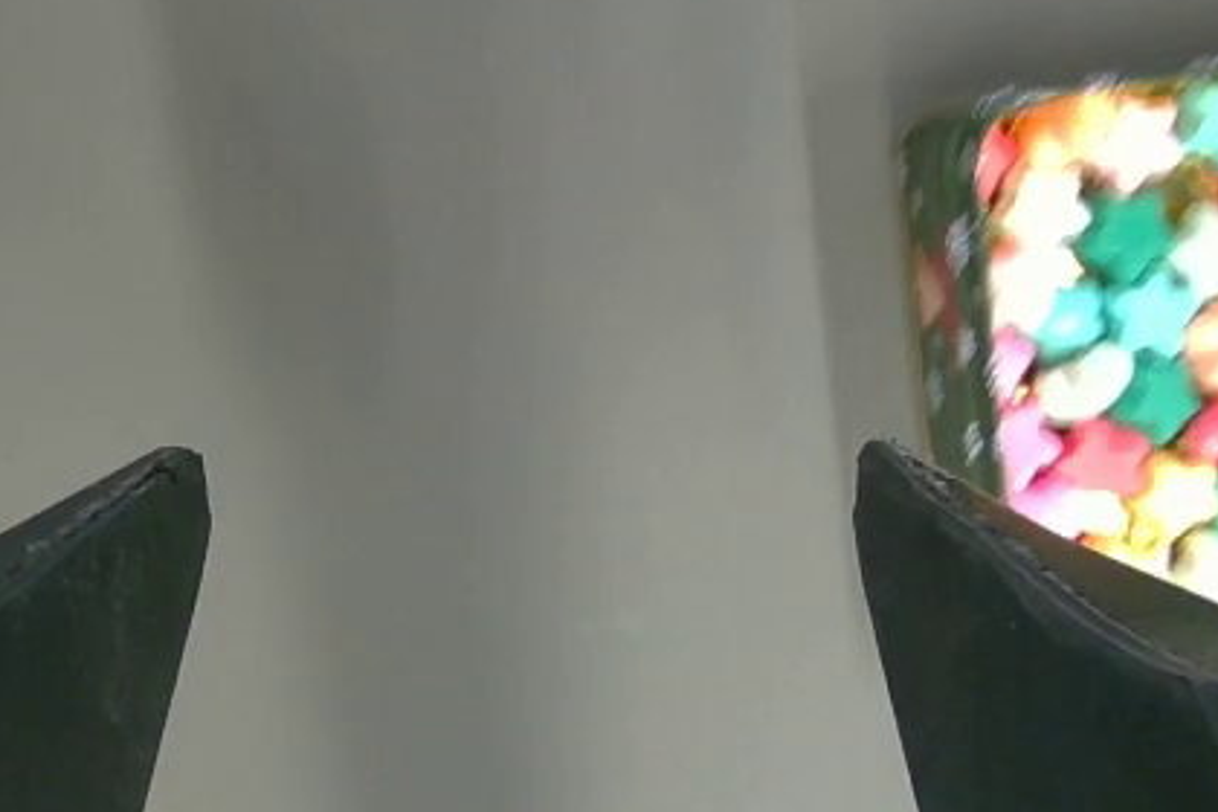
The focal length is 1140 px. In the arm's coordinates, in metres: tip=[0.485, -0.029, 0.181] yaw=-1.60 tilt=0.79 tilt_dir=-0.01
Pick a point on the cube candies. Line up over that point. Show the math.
Cube candies: at (1202, 358)
Where the gripper would land: (544, 354)
Error right in the image ~ 0.167 m
Error up in the image ~ 0.001 m
Image right, in the arm's axes = (cos(yaw), sin(yaw)) = (cos(-1.60), sin(-1.60)) = (-0.029, -1.000)
Image up, in the arm's axes = (-sin(yaw), cos(yaw)) = (1.000, -0.029)
Move = error right * image right + error up * image up = 0.167 * (-0.029, -1.000) + 0.001 * (1.000, -0.029) = (-0.004, -0.167) m
Goal = tip + move = (0.485, -0.029) + (-0.004, -0.167) = (0.481, -0.196) m
Distance to move = sqrt((-0.004)**2 + (-0.167)**2) = 0.167 m
Lined up to begin with (within 0.02 m)? 0.167 >= 0.02, so no
